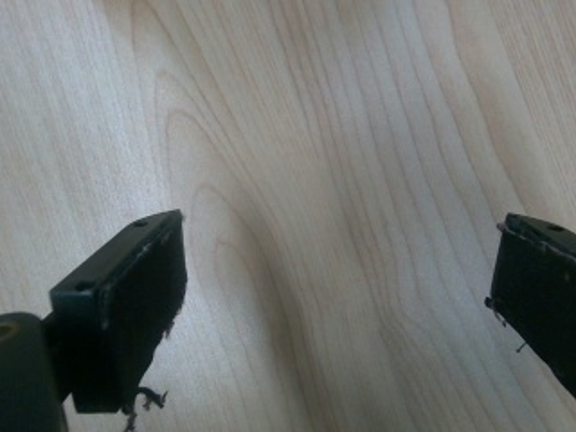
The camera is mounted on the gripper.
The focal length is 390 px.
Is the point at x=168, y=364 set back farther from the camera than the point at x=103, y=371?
Yes.

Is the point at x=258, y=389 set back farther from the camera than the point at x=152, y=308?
Yes.

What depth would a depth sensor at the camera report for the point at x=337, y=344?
Around 14.5 centimetres.

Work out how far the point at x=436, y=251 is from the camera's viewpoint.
Around 14.8 centimetres.

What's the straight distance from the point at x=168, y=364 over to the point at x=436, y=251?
Around 10.8 centimetres.

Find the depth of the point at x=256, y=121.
Around 14.7 centimetres.

